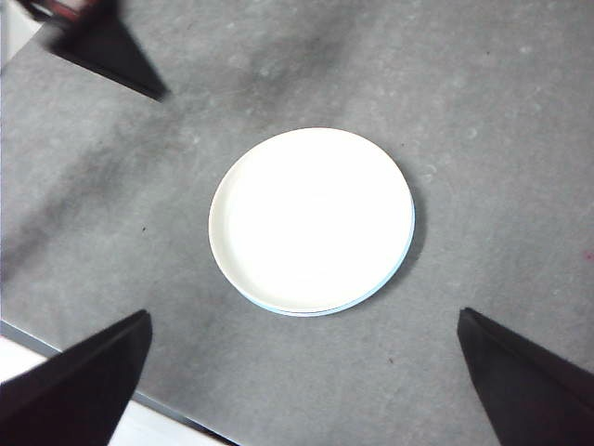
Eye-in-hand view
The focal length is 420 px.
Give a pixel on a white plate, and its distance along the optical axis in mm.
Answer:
<313, 220>, 440 millimetres
